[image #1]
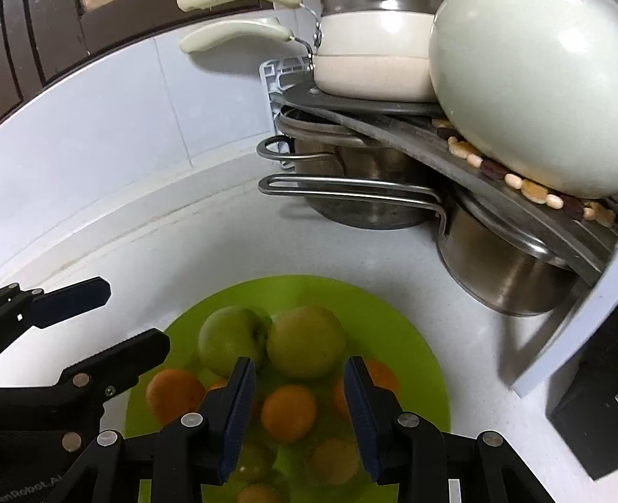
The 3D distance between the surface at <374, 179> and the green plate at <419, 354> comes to 149 mm.
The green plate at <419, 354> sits 177 mm from the camera.
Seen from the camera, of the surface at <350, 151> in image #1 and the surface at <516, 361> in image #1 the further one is the surface at <350, 151> in image #1.
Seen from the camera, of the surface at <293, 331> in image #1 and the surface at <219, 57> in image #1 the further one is the surface at <219, 57> in image #1.
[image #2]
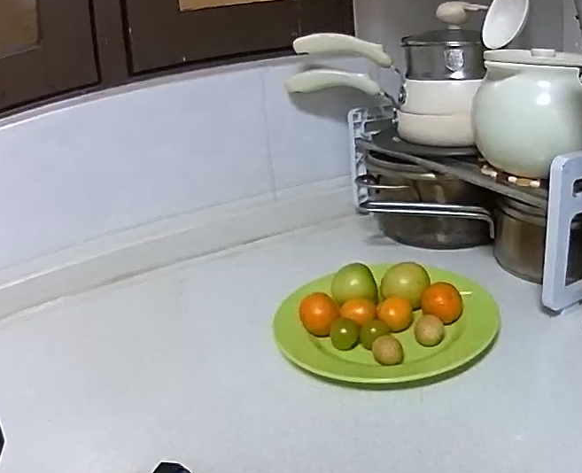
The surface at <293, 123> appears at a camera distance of 793 mm.
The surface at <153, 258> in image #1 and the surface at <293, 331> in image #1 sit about 230 mm from each other.
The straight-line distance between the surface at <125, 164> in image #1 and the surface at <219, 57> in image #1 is 188 mm.
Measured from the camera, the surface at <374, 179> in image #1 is 249 mm away.
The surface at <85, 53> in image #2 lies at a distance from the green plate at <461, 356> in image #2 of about 634 mm.
